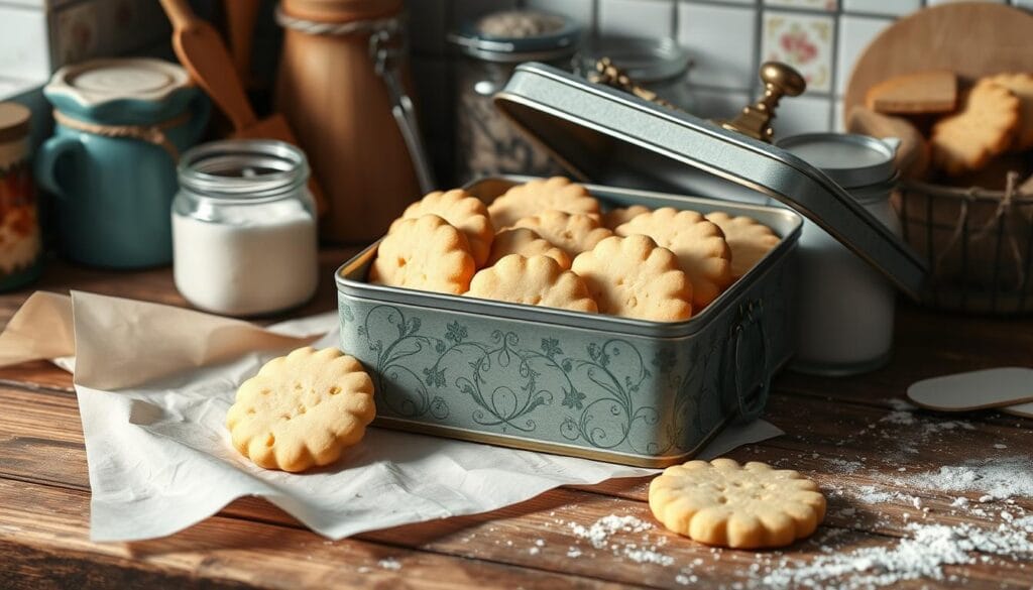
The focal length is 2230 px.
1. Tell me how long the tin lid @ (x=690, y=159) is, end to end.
Approximately 201 millimeters.
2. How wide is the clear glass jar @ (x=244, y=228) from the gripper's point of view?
68 millimeters, roughly.
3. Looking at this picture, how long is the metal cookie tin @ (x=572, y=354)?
Approximately 183 millimeters.
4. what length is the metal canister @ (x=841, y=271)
109 millimeters or so.
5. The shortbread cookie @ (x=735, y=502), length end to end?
Roughly 70 millimeters.
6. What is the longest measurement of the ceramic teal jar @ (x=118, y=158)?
Approximately 105 millimeters.
